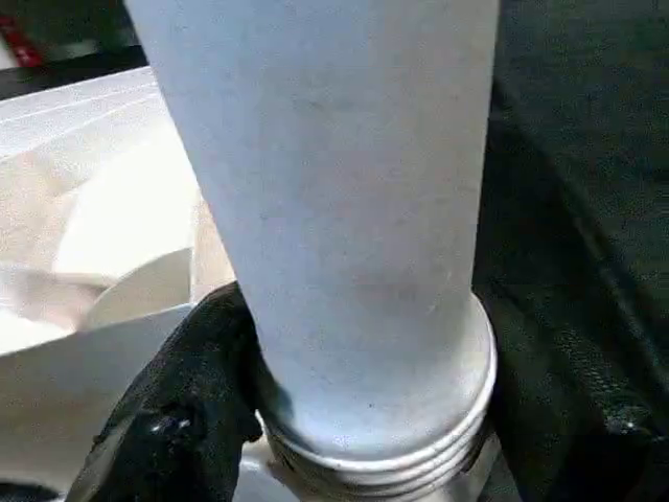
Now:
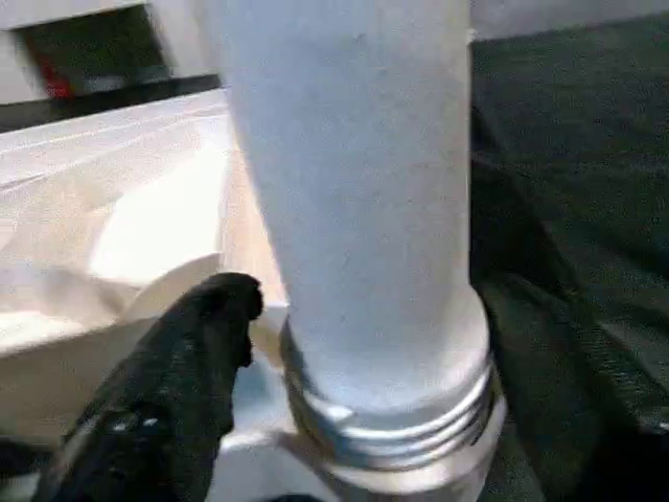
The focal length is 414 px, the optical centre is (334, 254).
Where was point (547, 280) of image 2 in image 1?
[576, 244]
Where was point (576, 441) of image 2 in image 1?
on the gripper
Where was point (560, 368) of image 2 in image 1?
on the gripper
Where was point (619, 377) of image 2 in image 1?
on the gripper
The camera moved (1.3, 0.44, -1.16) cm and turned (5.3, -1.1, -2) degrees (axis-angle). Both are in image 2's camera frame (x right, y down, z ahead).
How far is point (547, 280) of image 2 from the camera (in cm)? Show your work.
Match in image 1: (576, 244)
Lens distortion: small
With the camera's turn undone = (576, 244) rotated by (-5.3, 1.1, 2) degrees = (587, 291)
Parallax in x = 587 − 547 = 40 px
Pixels from centre = 587 − 334 = 253 px
Depth = (focal length × move right − pixels from centre × move ahead) / parallax = (414 × 1.3 − 253 × (-1.16)) / 40 = (538.2 − (-293.48)) / 40 = 831.68 / 40 = 20.8 cm
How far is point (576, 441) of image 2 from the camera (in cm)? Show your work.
Match in image 1: it moves with the camera, so can't triangulate
Depth by eye ≈ 6.1 cm
